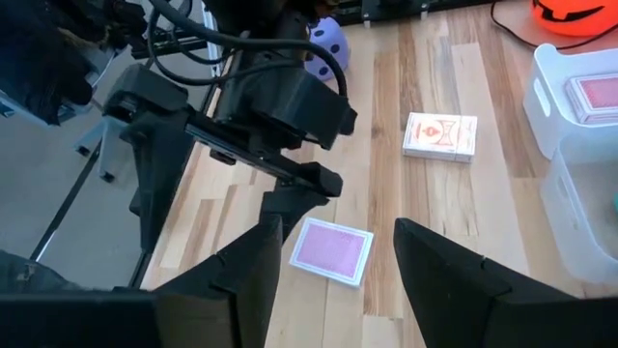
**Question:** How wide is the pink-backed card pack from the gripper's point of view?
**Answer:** 93 mm

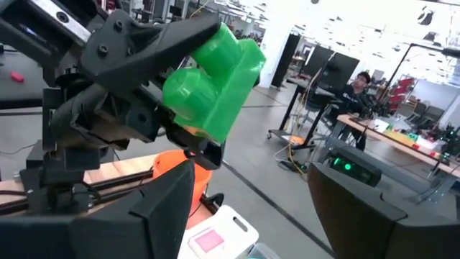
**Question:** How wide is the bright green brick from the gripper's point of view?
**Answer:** 39 mm

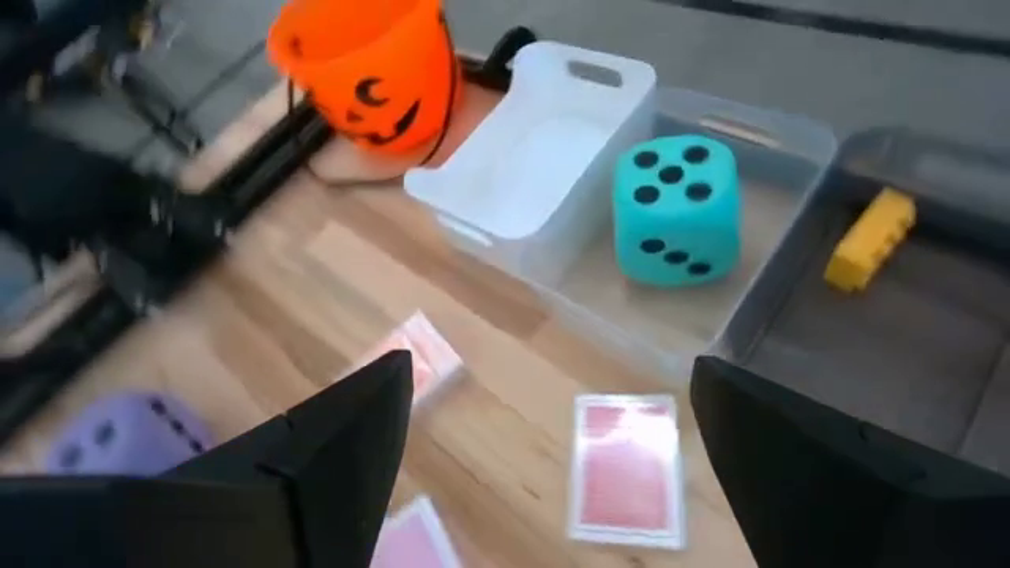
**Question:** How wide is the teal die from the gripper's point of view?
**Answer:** 80 mm

